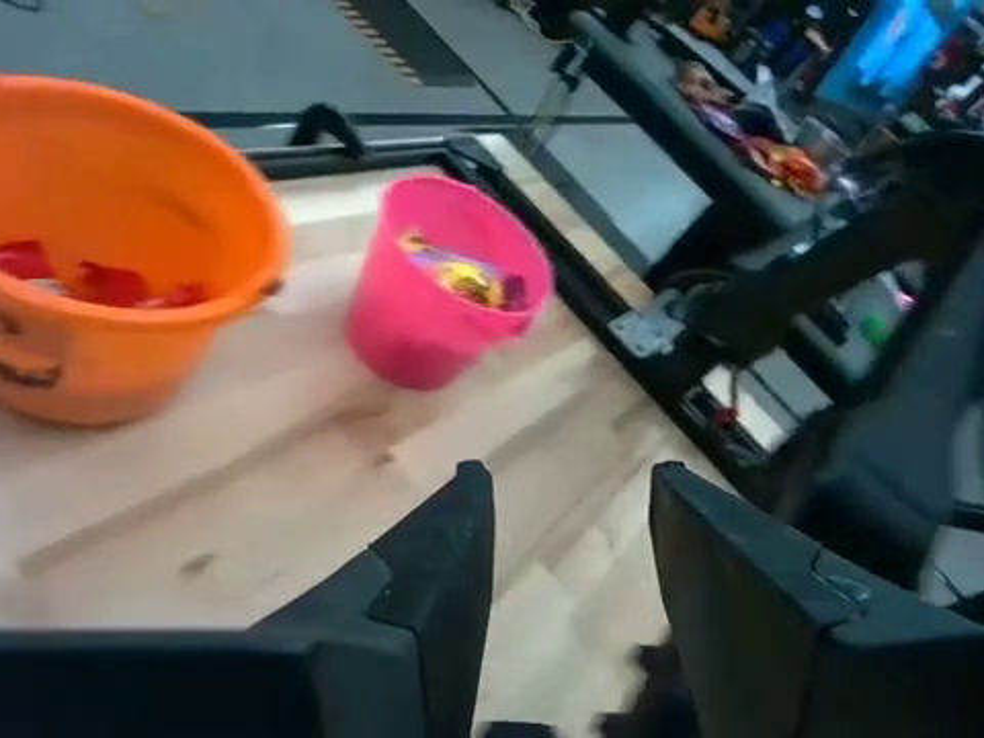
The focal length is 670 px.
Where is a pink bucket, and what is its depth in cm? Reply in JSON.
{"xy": [423, 331], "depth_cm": 47.8}
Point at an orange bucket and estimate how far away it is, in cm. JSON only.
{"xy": [46, 160], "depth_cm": 35.4}
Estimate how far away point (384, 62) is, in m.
2.780
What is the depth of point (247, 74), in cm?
218.6
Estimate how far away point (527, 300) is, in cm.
54.4
